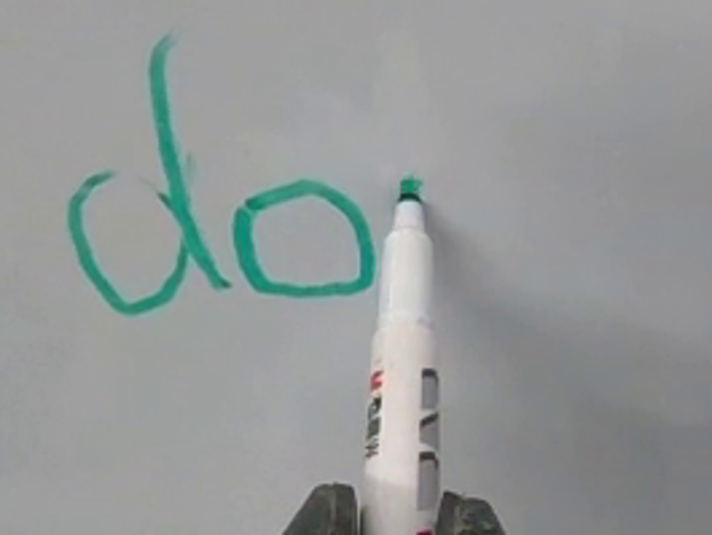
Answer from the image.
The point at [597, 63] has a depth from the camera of 176 millimetres.
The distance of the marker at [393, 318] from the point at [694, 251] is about 60 millimetres.
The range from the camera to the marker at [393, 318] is 166 millimetres.
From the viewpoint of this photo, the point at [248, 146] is 181 millimetres away.
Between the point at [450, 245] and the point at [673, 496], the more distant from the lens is the point at [673, 496].
